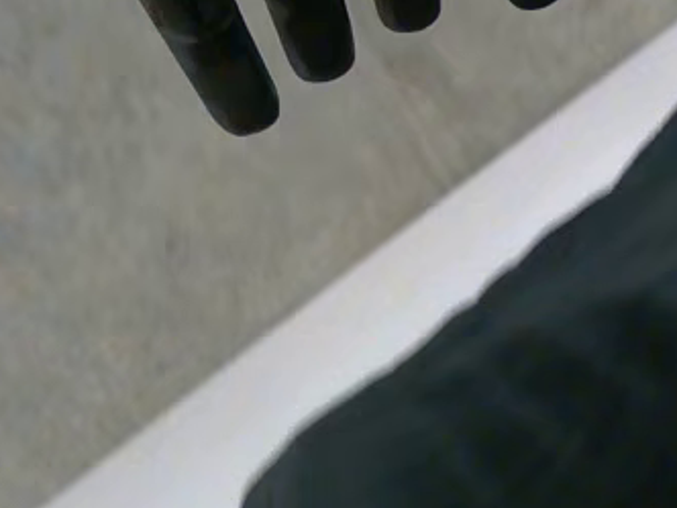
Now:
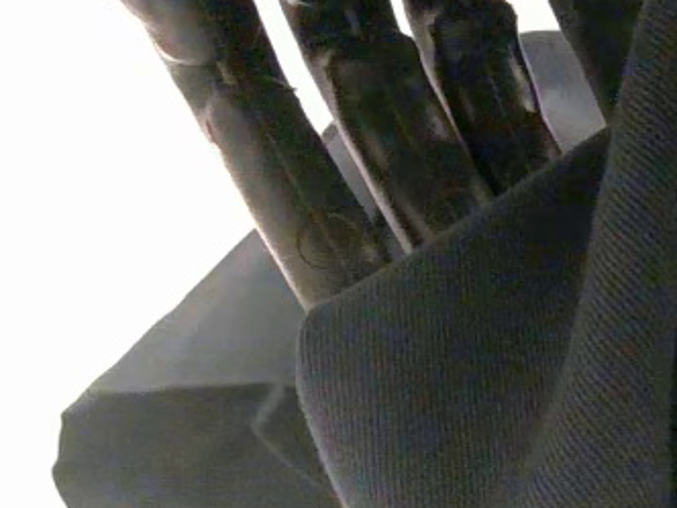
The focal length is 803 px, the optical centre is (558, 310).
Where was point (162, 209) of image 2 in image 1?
[216, 475]
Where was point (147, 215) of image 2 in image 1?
[203, 485]
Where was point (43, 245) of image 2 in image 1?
out of view
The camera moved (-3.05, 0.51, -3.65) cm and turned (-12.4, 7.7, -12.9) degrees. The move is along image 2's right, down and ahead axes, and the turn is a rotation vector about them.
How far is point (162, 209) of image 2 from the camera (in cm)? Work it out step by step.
Same point in image 1: (216, 475)
Lens distortion: small
Without the rotation = (216, 475) rotated by (12.4, -7.7, 12.9) degrees = (74, 208)
Parallax in x = 74 − 162 = -88 px
Pixels from centre = 74 − 558 = -484 px
Depth = (focal length × move right − pixels from centre × move ahead) ÷ parallax = (803 × (-3.05) − (-484) × (-3.65)) ÷ (-88) = (-2449.15 − 1766.6) ÷ (-88) = -4215.75 ÷ (-88) = 47.9 cm
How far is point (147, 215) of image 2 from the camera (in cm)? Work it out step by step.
Same point in image 1: (203, 485)
Lens distortion: small
Without the rotation = (203, 485) rotated by (12.4, -7.7, 12.9) degrees = (58, 215)
Parallax in x = 58 − 147 = -89 px
Pixels from centre = 58 − 558 = -500 px
Depth = (focal length × move right − pixels from centre × move ahead) ÷ parallax = (803 × (-3.05) − (-500) × (-3.65)) ÷ (-89) = (-2449.15 − 1825) ÷ (-89) = -4274.15 ÷ (-89) = 48.0 cm
